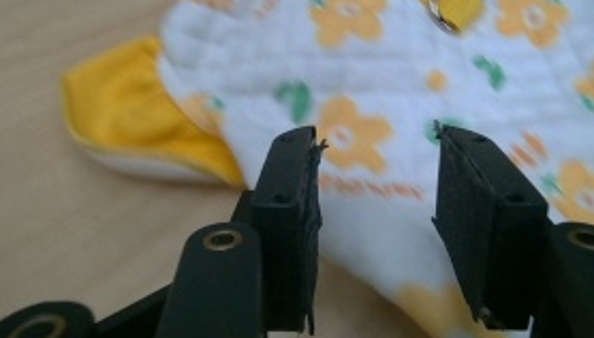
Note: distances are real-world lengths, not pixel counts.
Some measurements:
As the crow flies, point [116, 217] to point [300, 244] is 10 centimeters.
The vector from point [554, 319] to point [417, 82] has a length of 10 centimeters.
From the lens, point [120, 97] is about 16 centimeters away.
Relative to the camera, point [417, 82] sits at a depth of 15 centimeters.
